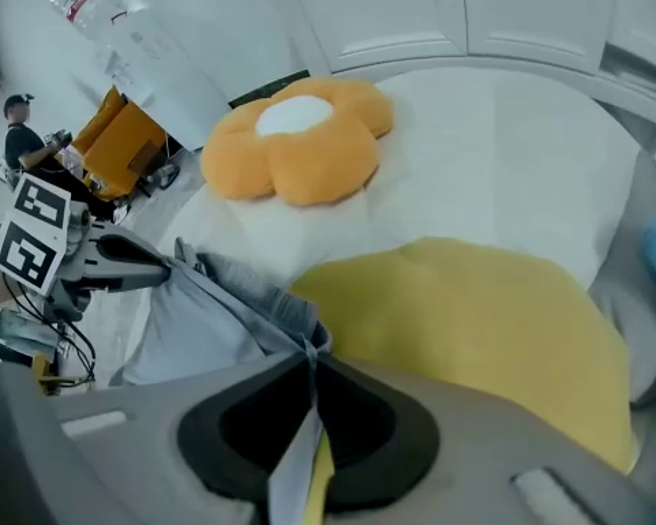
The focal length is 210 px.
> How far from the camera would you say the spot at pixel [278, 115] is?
I'd say 26.7 cm.
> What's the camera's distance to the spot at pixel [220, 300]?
Approximately 17.2 cm.
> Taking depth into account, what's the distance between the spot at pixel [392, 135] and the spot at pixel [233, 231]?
26.5 cm or so.
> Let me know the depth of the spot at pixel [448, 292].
The depth is 13.3 cm.
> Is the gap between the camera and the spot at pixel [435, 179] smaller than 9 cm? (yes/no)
no
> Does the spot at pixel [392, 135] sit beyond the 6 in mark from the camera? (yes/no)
yes
